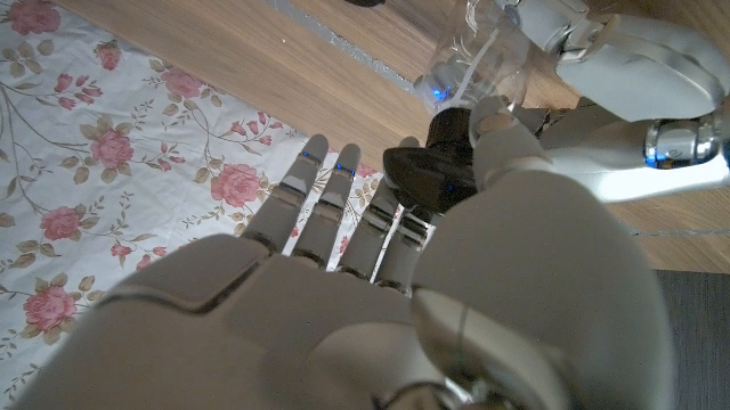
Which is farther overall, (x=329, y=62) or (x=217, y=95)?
(x=217, y=95)

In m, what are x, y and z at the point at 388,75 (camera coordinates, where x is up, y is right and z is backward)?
(0.158, 0.023, -0.313)

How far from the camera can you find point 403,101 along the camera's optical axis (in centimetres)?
34.6

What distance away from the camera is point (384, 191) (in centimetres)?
13.8

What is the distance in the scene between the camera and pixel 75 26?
415mm

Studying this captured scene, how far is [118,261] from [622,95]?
0.62 metres

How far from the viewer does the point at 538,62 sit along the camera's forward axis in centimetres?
23.9

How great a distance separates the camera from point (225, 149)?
48.4 centimetres

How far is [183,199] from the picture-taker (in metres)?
0.45

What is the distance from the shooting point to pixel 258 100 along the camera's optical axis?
1.525 feet

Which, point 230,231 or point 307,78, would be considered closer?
point 307,78

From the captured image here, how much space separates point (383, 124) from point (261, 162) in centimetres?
26.0

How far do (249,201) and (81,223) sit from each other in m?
0.24

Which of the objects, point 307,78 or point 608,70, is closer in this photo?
point 608,70

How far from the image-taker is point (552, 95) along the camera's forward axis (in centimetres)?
26.6

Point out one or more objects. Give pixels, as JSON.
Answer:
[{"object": "dispenser bottle", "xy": [478, 63]}]

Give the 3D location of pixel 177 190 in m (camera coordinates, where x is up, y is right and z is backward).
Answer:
(0.038, -0.342, -0.451)

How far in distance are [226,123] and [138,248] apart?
25.1 centimetres
